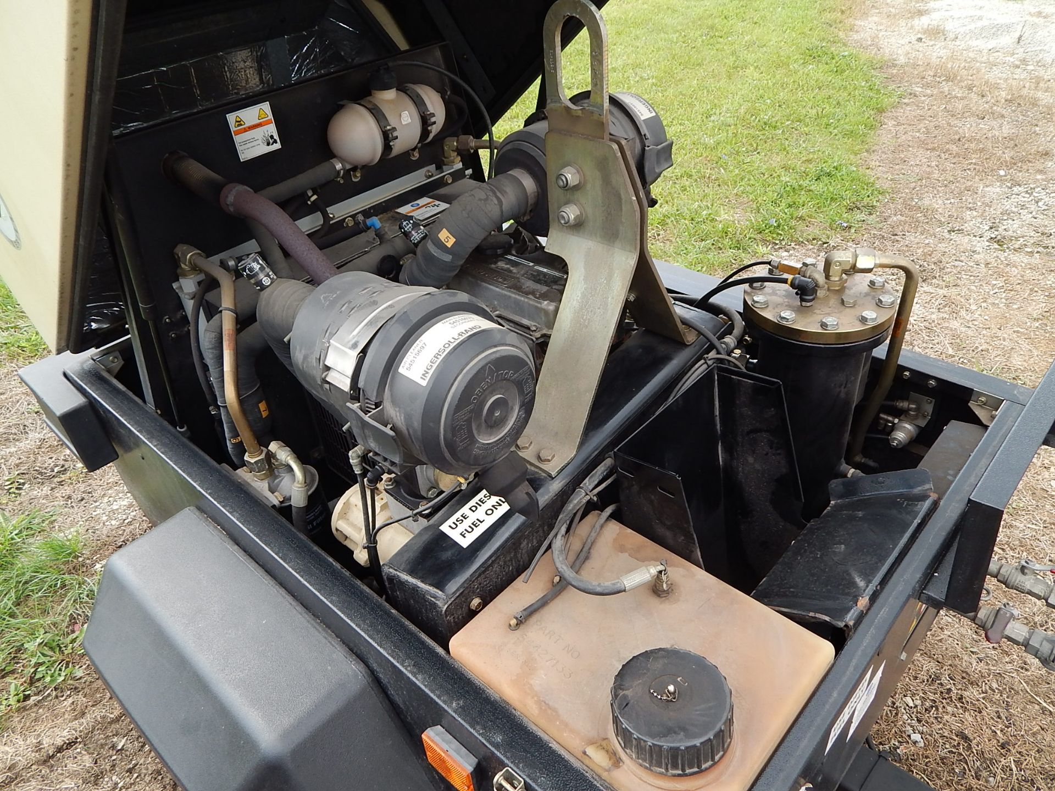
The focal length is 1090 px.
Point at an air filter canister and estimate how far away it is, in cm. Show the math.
Pixel: (415, 371)
Opposite edges: (299, 315), (525, 424)
Span in the image = sqrt((525 - 299)**2 + (424 - 315)**2) = 251 px
True span ~ 26.8 cm
Depth = focal length * true span / span in the image = 1090 * 26.8 / 251 = 116.4 cm
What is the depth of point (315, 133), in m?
1.68
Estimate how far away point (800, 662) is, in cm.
117.4
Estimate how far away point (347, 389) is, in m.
1.19
